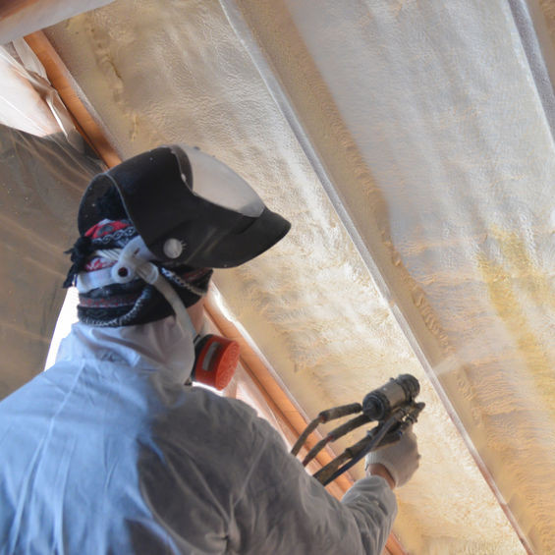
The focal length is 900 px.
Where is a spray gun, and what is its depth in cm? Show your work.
Location: (371, 409)
Opposite edges: (305, 466), (419, 388)
Size in the image = √((419 - 305)² + (466 - 388)²) = 138 px
Real size ≈ 22.7 cm
Depth = focal length · real size / size in the image = 900 · 22.7 / 138 = 148.0 cm
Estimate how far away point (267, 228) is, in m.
1.41
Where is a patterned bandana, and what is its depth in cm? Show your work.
Location: (131, 292)
Opposite edges: (72, 264), (195, 302)
Size in the image = √((195 - 72)² + (302 - 264)²) = 129 px
Real size ≈ 19.0 cm
Depth = focal length · real size / size in the image = 900 · 19.0 / 129 = 132.6 cm
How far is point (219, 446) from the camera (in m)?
1.23
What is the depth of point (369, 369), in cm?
185.3
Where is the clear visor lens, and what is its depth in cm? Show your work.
Location: (221, 184)
Opposite edges: (180, 146), (259, 214)
Size in the image = √((259 - 180)² + (214 - 146)²) = 104 px
Real size ≈ 15.8 cm
Depth = focal length · real size / size in the image = 900 · 15.8 / 104 = 136.7 cm
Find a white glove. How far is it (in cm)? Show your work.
Location: (398, 458)
Opposite edges: (366, 467), (416, 444)
Size in the image = √((416 - 366)² + (467 - 444)²) = 55 px
Real size ≈ 9.2 cm
Depth = focal length · real size / size in the image = 900 · 9.2 / 55 = 150.5 cm
